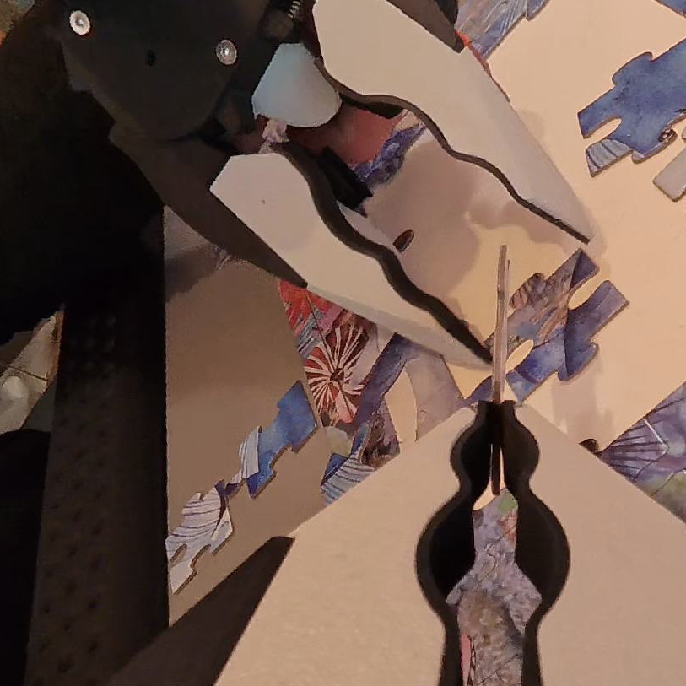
* **the spot at (251, 463) camera depth:** 32.6 cm
* **depth of the spot at (261, 73):** 23.8 cm
* **lens-to-spot at (150, 560) distance:** 34.4 cm
* **closer to camera (the spot at (335, 133) vs the spot at (529, 1)):** the spot at (335, 133)
* **the spot at (105, 138) to the spot at (344, 386) depth separation:** 10.1 cm
